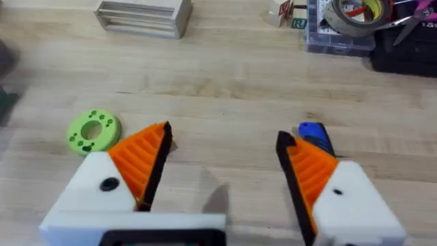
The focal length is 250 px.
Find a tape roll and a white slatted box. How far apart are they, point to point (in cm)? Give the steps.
Tape roll: at (355, 13), depth ≈ 51.5 cm
White slatted box: at (143, 13), depth ≈ 54.5 cm
Gap in the image plane ≈ 44.8 cm
Depth gap = 54.5 - 51.5 = 3.0 cm
Straight-line distance = sqrt(gap in the image plane^2 + depth gap^2) = sqrt(44.8^2 + 3.0^2) = 44.9 cm
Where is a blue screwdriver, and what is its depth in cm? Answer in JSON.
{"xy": [314, 133], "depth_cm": 40.8}
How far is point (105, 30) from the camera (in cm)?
57.6
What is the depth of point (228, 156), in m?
0.43
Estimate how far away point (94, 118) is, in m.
0.45
